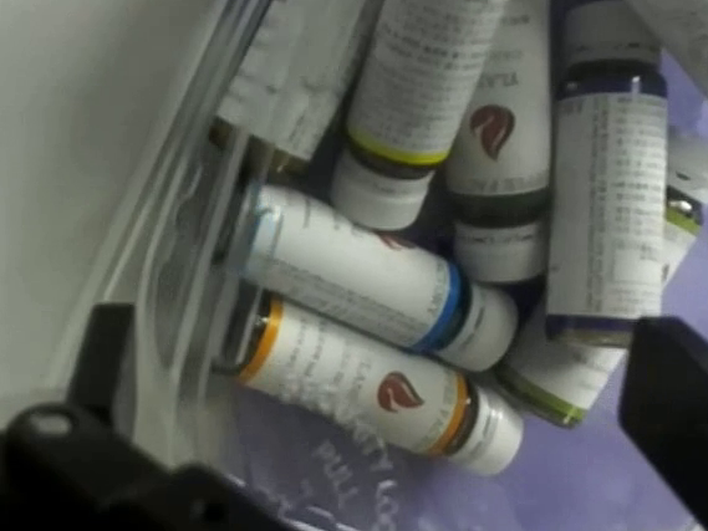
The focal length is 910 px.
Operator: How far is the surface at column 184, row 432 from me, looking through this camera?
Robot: The surface at column 184, row 432 sits about 9.2 inches away.
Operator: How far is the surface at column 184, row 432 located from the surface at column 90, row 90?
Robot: About 3.5 inches, straight-line.
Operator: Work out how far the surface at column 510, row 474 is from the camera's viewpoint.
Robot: The surface at column 510, row 474 sits about 10.4 inches away.
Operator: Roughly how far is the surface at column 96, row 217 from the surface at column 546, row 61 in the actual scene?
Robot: Roughly 4.3 inches.
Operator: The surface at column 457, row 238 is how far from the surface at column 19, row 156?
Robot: It's about 4.2 inches.
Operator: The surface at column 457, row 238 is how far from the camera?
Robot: That's 9.0 inches.
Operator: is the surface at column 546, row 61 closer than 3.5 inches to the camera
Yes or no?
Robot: no
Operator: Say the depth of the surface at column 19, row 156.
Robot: That's 8.0 inches.
